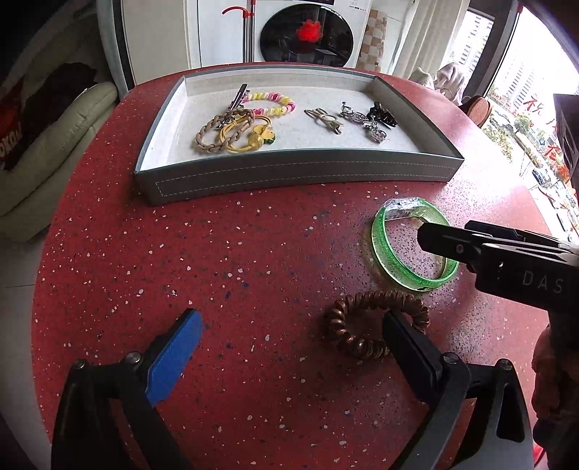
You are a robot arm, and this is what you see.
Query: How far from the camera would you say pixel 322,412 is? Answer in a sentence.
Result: The z-distance from the camera to pixel 322,412 is 9.9 cm.
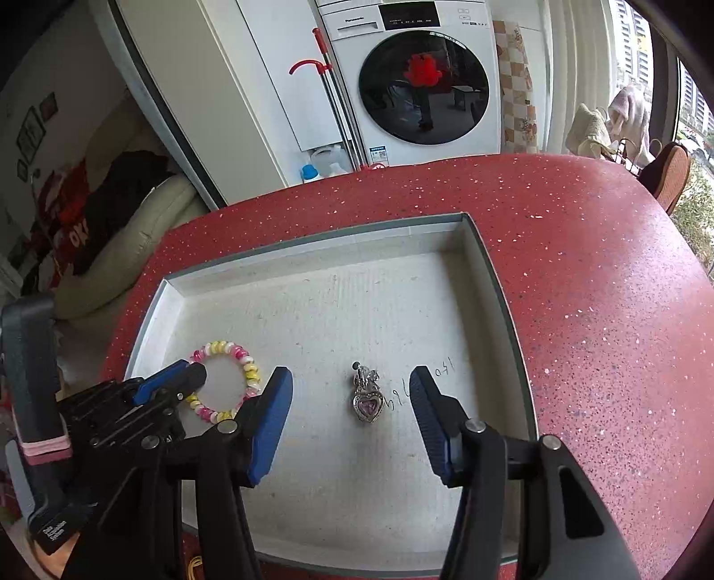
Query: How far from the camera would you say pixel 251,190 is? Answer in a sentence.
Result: The z-distance from the camera to pixel 251,190 is 88.4 cm.
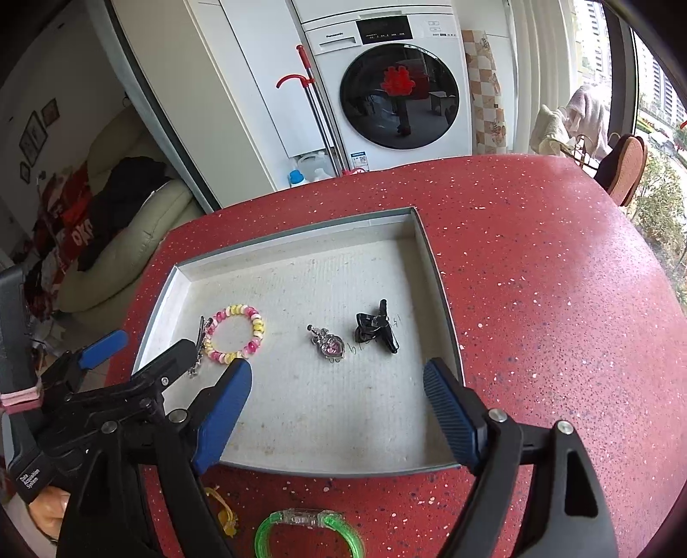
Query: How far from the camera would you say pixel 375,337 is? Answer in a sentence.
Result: The z-distance from the camera to pixel 375,337 is 19.5 cm.
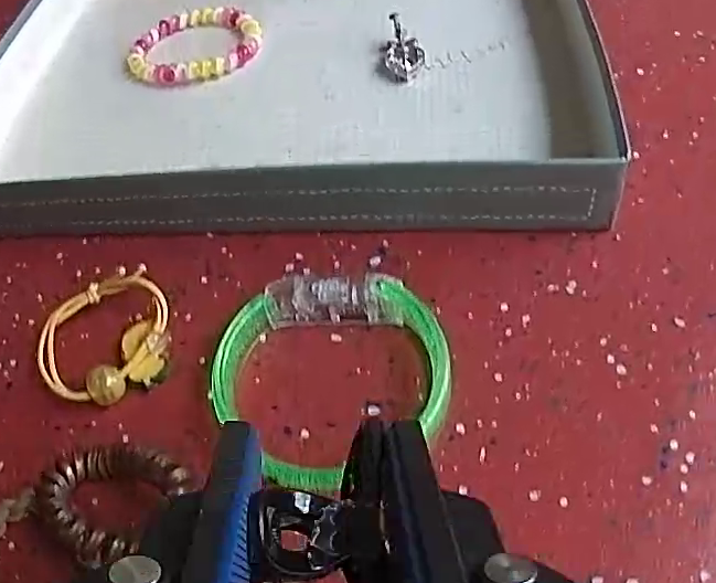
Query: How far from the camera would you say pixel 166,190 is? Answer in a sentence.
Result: The z-distance from the camera to pixel 166,190 is 23.6 cm.
